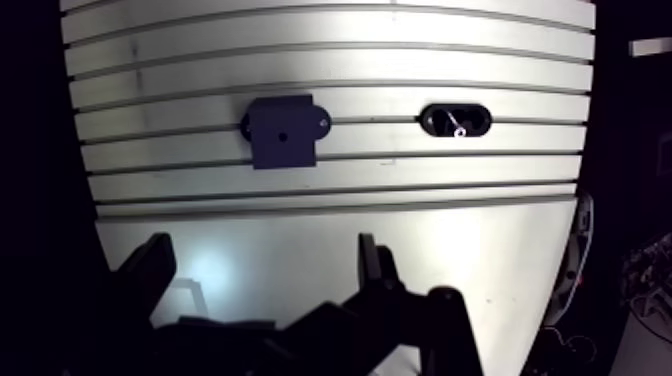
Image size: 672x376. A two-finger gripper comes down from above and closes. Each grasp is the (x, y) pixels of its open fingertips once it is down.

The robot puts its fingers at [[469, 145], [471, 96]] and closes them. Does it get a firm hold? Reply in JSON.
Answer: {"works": true}

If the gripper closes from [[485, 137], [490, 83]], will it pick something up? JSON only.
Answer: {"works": false, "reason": "slips"}

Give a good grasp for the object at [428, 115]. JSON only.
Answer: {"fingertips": [[469, 147], [470, 93]]}

